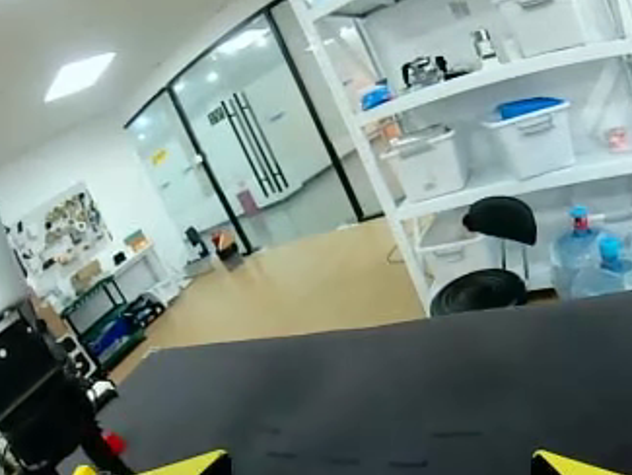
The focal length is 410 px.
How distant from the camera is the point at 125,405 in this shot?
26.64 inches

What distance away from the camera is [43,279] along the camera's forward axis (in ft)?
11.709

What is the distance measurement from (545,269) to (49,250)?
171.33 inches

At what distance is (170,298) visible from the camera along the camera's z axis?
14.712 feet

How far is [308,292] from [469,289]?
1.723 m

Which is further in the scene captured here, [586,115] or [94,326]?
[94,326]

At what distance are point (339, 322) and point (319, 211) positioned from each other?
1908 millimetres

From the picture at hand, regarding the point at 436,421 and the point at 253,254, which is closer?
the point at 436,421

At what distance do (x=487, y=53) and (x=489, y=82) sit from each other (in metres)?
0.139

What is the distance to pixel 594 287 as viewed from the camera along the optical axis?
3.018 ft

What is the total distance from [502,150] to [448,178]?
247mm

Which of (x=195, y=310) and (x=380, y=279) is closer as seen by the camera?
(x=380, y=279)

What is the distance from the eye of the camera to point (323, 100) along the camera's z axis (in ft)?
11.439

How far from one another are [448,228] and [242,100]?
2862 millimetres

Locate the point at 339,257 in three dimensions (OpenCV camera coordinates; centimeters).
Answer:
(18.2, 16.0, 322.1)

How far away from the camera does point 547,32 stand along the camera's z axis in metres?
1.058

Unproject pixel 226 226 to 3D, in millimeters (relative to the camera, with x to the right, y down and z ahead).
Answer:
(-1036, -145, 4705)

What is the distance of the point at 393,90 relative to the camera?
1606 mm

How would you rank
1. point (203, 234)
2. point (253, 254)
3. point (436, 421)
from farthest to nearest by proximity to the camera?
point (203, 234)
point (253, 254)
point (436, 421)

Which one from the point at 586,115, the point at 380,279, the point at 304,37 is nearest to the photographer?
the point at 586,115

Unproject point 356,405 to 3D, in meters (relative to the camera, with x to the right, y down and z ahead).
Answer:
(0.039, 0.170, 0.392)

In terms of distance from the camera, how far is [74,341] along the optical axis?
308.5 centimetres

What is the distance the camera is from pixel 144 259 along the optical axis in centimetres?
461.9
